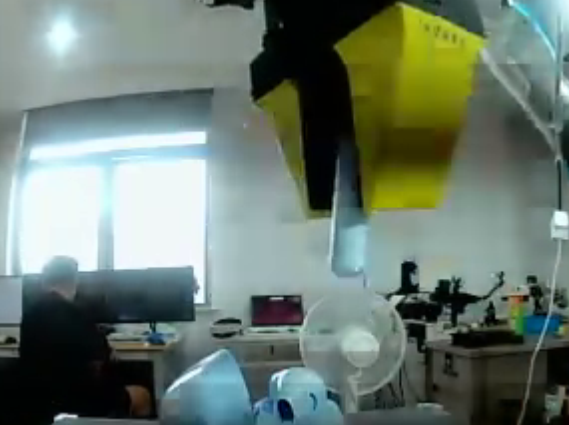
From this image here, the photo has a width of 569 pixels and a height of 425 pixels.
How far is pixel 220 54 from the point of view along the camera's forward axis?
259.4cm

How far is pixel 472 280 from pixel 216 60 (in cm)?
227.6

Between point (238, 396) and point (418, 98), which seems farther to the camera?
point (238, 396)

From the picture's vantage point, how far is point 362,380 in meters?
1.114

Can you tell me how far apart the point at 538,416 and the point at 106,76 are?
3.170 m

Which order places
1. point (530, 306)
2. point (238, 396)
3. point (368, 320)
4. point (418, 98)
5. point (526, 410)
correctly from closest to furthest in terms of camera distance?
point (418, 98)
point (238, 396)
point (368, 320)
point (526, 410)
point (530, 306)

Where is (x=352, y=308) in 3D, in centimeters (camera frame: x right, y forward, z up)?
(20.0, 120.1, -27.9)

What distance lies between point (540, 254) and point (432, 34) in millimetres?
3265

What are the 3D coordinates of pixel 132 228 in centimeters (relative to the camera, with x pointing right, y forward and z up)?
(-107.7, 286.5, -8.5)

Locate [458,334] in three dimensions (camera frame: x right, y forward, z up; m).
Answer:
(0.689, 1.506, -0.460)

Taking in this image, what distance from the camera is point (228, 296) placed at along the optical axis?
2.679m

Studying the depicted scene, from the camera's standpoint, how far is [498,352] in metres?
1.308

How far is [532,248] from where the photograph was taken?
273.5 centimetres

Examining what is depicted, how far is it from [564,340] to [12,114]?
12.857 feet

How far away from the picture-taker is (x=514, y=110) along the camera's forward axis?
2.988 metres

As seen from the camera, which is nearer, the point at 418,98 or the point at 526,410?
the point at 418,98

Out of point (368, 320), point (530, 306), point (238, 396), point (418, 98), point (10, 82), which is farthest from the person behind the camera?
point (10, 82)

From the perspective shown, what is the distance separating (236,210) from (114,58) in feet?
4.395

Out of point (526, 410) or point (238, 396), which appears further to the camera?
point (526, 410)

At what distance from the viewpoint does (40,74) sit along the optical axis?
248.6 cm

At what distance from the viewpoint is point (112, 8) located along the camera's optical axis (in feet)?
6.729

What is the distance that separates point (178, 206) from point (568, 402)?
8.546 ft

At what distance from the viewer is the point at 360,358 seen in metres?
1.072
